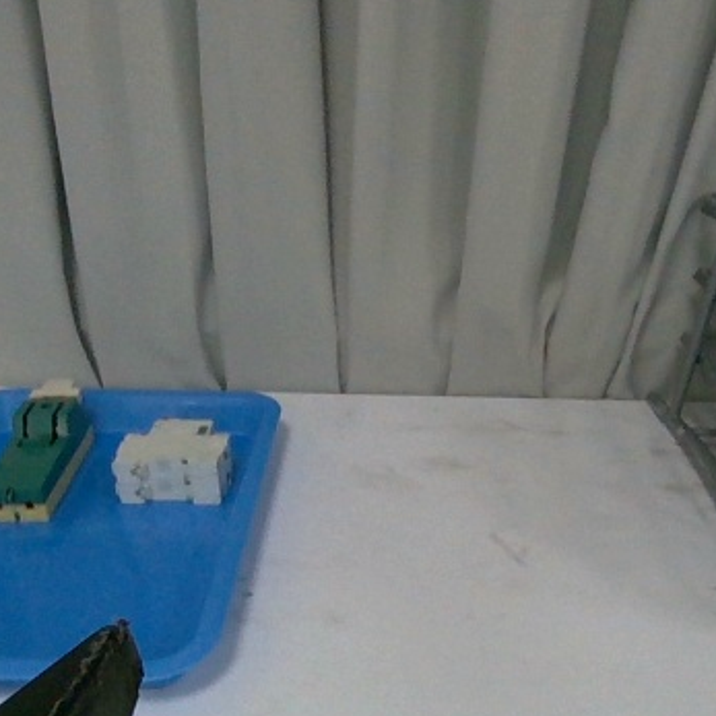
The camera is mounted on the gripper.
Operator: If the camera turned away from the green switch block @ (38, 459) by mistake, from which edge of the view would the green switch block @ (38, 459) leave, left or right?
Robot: left
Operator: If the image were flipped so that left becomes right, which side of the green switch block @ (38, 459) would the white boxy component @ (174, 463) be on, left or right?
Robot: left
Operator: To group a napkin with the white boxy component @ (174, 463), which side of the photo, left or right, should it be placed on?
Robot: left
